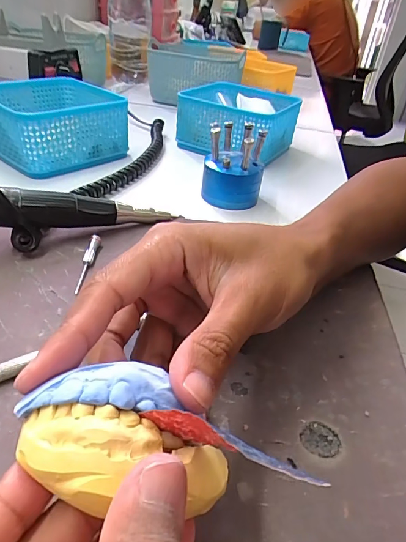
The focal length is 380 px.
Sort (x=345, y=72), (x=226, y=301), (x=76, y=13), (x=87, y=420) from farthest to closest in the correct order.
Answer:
1. (x=345, y=72)
2. (x=76, y=13)
3. (x=226, y=301)
4. (x=87, y=420)

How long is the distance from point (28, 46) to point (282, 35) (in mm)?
1306

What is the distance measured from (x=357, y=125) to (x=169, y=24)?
1.396 metres

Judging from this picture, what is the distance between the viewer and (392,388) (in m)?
0.207

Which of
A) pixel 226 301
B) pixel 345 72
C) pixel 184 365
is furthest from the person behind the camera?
pixel 345 72

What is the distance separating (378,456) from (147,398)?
0.122 m

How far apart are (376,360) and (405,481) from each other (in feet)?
0.234

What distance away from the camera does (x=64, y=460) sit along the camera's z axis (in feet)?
0.340

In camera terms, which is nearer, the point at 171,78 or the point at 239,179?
the point at 239,179

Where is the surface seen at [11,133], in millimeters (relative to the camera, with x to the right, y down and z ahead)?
(-187, -135, 368)

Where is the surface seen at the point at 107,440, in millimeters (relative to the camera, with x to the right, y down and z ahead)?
(-27, 48, 106)

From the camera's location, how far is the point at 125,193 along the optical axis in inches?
15.03

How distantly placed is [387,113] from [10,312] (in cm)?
235.4

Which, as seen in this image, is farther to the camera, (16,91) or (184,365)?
(16,91)

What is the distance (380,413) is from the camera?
194 mm

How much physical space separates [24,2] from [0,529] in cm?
96.2

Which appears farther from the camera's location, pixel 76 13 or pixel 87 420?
pixel 76 13

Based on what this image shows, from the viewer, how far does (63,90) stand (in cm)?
47.8

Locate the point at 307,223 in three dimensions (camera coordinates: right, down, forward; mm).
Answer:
(59, -27, 214)

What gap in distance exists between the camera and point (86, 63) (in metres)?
0.644

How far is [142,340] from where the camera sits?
18.5 cm

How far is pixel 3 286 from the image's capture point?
0.244 metres

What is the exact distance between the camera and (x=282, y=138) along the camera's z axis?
480mm
